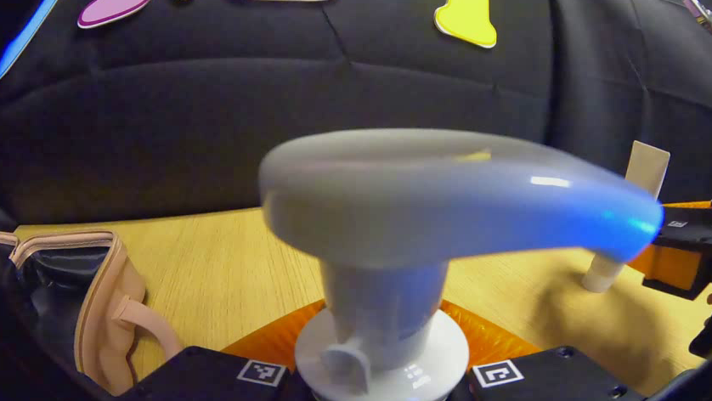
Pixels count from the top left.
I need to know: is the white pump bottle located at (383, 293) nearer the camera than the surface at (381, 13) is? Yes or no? Yes
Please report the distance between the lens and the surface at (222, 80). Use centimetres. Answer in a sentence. Seen from the camera, the surface at (222, 80) lies at a depth of 27.2 centimetres.
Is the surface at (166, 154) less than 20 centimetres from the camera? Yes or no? No
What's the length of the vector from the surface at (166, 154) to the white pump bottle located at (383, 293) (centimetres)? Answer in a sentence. Measured in 3D, the distance from the surface at (166, 154) to the white pump bottle located at (383, 293) is 36.6 centimetres.
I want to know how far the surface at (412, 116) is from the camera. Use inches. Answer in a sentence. The range from the camera to the surface at (412, 116) is 15.3 inches.
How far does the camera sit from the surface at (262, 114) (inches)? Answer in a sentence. Along the camera's viewing axis, the surface at (262, 114) is 12.5 inches out.
